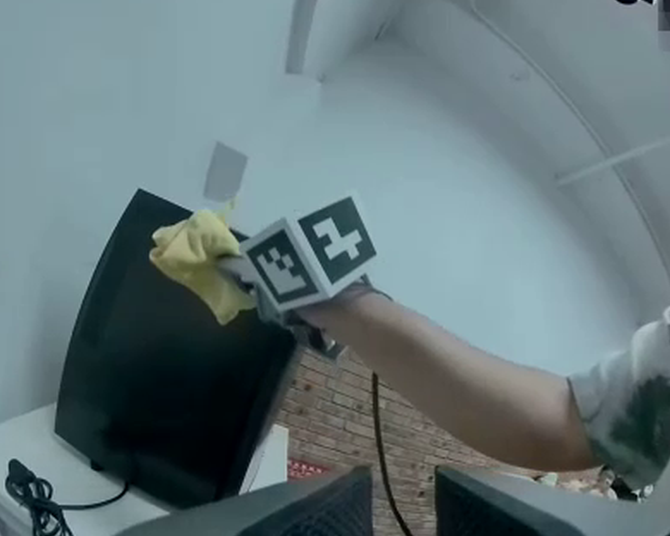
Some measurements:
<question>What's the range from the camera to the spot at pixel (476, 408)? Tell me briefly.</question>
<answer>About 0.17 m from the camera.</answer>
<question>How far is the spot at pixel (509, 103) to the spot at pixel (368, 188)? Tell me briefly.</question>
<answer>Estimated: 1.47 m.</answer>
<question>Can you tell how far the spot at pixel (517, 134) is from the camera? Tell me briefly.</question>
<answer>1.76 m or so.</answer>
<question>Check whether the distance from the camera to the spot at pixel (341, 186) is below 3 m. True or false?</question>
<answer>True</answer>
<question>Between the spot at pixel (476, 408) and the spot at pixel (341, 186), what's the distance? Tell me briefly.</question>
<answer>Roughly 1.25 m in a straight line.</answer>
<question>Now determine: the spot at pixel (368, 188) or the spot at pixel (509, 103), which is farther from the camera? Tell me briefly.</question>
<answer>Probably the spot at pixel (509, 103).</answer>
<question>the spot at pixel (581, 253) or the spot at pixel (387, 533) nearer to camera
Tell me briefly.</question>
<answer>The spot at pixel (387, 533), it seems.</answer>
